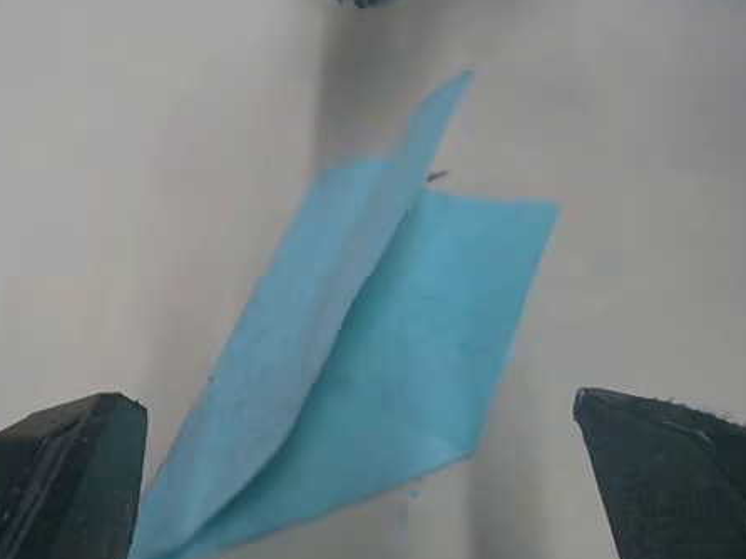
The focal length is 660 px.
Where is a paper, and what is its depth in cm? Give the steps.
Pixel: (355, 380)
Opposite edges: (249, 303), (480, 425)
Size in pixels = sqrt((480 - 249)^2 + (425 - 303)^2) = 261 px
Actual size: about 6.9 cm
Depth = focal length * actual size / size in pixels = 660 * 6.9 / 261 = 17.4 cm
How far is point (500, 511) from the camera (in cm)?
15.2
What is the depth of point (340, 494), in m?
0.15
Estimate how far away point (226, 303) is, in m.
0.18
